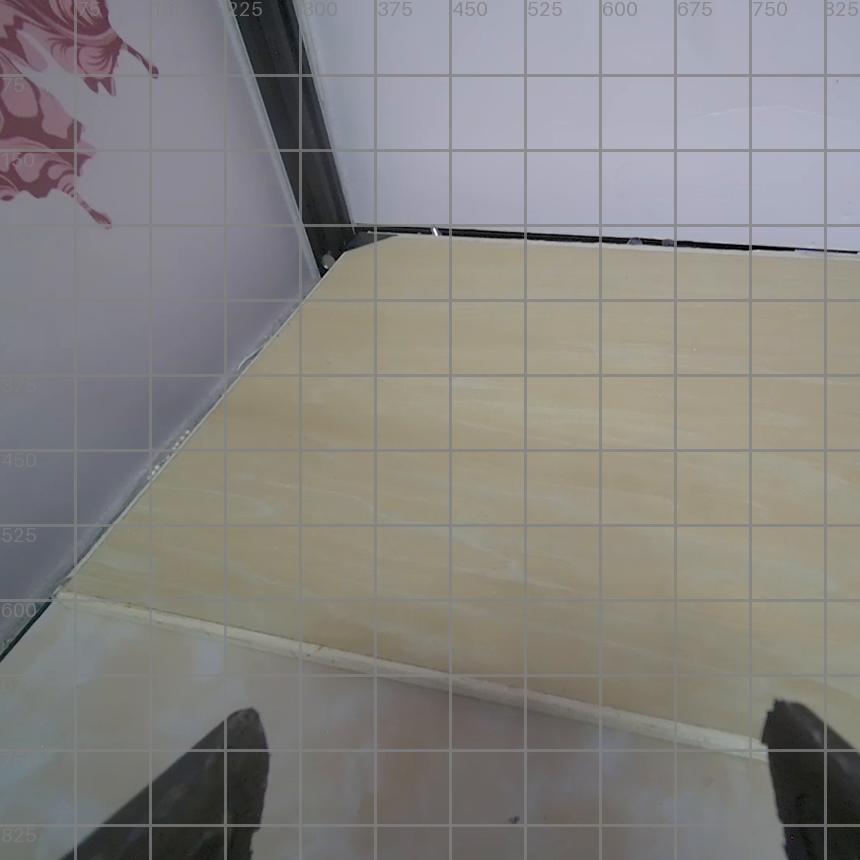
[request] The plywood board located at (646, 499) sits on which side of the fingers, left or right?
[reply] right
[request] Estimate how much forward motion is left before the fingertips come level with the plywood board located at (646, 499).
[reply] ~13.1cm
